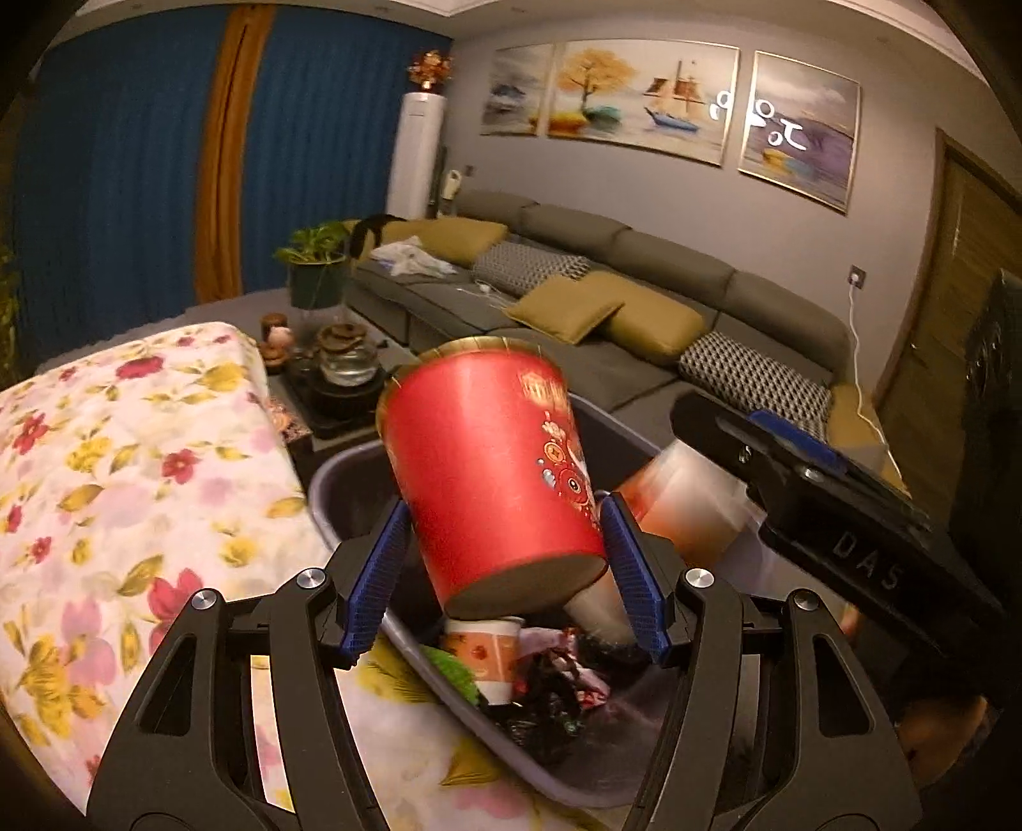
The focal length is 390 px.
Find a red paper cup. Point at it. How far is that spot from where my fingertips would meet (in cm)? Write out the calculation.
Where the fingertips would meet: pixel (505, 509), depth ≈ 13.1 cm
Red paper cup: pixel (477, 425), depth ≈ 10.1 cm
Forward = object depth − fingertip depth = 10.1 − 13.1 = -3.0 cm
Right of the fingertips ≈ -0.7 cm
Down from the fingertips ≈ -3.0 cm
Distance = √(forward² + right² + down²) = √((-3.0)² + (-0.7)² + (-3.0)²) = 4.3 cm
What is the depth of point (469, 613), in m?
0.106
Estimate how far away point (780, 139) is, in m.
1.179
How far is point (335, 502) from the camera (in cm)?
18.8
